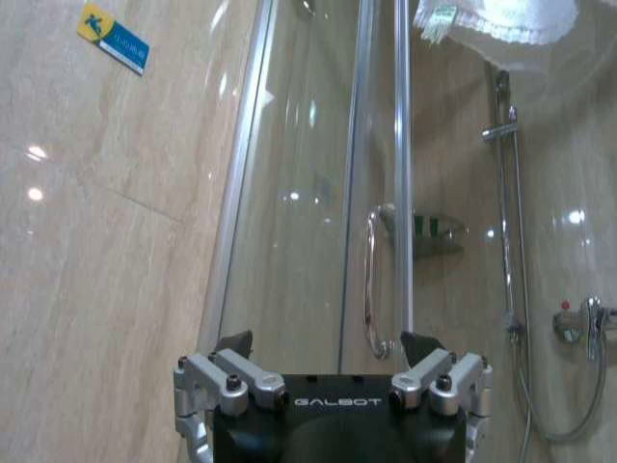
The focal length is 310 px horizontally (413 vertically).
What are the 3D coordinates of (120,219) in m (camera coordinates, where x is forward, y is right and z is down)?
(0.630, -0.388, -0.024)

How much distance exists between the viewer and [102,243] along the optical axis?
60.6 cm

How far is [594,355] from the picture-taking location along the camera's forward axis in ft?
2.76

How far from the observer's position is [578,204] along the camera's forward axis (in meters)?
0.97

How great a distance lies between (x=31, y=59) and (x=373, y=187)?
2.111 ft

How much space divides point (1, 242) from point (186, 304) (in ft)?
1.02

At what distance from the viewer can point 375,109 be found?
52.9 cm

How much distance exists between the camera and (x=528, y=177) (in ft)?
3.60

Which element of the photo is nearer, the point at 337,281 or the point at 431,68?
the point at 337,281

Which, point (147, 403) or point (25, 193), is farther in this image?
point (147, 403)

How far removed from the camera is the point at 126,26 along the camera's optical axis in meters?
0.69

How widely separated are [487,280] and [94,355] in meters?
1.16

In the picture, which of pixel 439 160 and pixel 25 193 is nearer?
pixel 25 193

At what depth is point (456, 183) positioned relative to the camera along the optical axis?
1.29 m

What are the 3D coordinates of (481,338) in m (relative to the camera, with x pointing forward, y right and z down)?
(1.083, 0.581, 0.265)

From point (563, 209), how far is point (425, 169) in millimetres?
535

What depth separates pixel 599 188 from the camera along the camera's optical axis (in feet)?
3.10

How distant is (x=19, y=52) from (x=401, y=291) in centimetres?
72.8

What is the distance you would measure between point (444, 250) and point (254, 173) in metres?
0.83

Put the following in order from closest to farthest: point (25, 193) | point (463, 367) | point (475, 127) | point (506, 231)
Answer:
1. point (463, 367)
2. point (25, 193)
3. point (506, 231)
4. point (475, 127)

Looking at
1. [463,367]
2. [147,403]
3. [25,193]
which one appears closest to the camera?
[463,367]

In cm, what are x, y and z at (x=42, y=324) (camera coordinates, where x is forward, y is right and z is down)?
(53.2, -46.0, 11.4)

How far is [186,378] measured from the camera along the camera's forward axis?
0.15m
